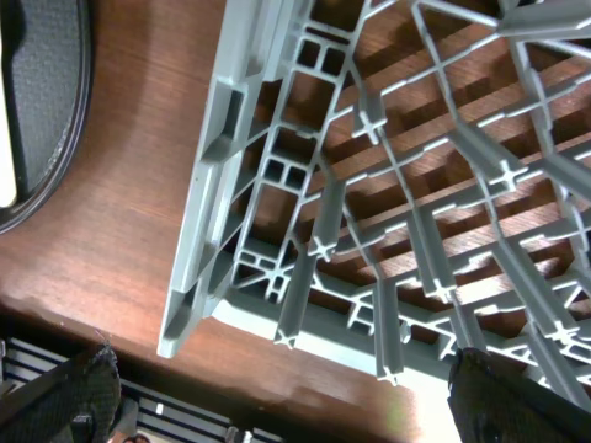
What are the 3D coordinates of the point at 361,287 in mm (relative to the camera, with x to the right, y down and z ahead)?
(44, 44, 268)

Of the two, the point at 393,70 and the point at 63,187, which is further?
the point at 63,187

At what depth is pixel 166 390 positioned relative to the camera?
1.191 feet

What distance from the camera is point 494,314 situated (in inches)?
10.76

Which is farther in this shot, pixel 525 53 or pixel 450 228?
pixel 450 228

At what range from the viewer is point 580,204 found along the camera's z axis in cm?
22.3

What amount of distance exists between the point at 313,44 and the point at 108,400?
18.7cm

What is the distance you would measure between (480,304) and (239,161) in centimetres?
18.1

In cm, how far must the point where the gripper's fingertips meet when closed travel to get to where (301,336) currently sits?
18.5

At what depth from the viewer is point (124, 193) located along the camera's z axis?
0.928ft

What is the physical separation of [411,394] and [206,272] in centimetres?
20.7

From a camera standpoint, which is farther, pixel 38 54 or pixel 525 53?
pixel 38 54

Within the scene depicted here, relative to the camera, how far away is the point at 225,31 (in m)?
0.13

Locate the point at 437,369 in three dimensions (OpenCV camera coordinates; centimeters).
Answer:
(9.7, 10.1, 27.4)

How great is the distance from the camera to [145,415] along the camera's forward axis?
1.167 feet

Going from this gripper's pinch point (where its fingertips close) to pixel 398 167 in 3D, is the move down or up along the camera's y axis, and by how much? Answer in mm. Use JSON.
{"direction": "up", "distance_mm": 64}

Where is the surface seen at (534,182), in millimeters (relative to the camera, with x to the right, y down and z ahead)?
(138, -22, 233)

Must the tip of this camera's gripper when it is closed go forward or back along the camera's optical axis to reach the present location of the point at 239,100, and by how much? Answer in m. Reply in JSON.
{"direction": "forward", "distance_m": 0.067}

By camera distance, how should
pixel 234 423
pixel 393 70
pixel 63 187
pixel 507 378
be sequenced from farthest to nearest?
pixel 234 423, pixel 63 187, pixel 393 70, pixel 507 378

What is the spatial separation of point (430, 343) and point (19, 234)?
330mm

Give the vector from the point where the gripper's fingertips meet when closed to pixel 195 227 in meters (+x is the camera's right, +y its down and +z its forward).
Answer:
(-0.039, -0.033, 0.072)

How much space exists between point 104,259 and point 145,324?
67 millimetres

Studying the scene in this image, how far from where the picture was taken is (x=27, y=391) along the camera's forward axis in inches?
2.61

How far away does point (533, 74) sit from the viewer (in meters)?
0.19

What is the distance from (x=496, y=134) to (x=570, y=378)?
14.3 centimetres

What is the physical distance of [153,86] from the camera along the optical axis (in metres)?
0.25

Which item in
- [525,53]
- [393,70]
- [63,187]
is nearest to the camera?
[525,53]
